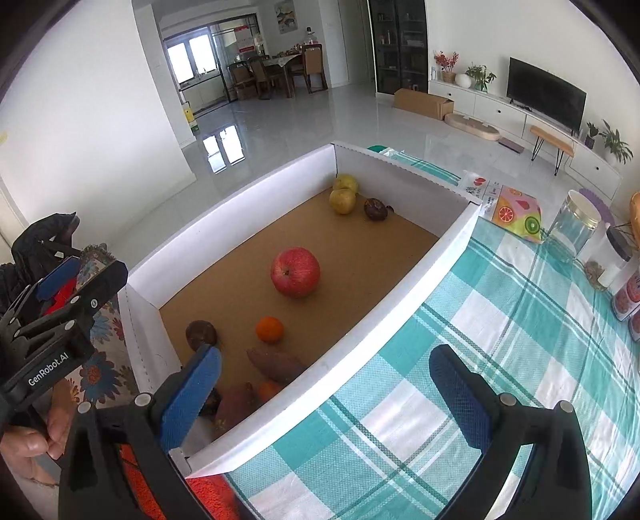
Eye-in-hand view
the orange width (real) - 3.7 cm.
more remote of the apple and the box - The apple.
depth reading for the orange - 30.4 cm.
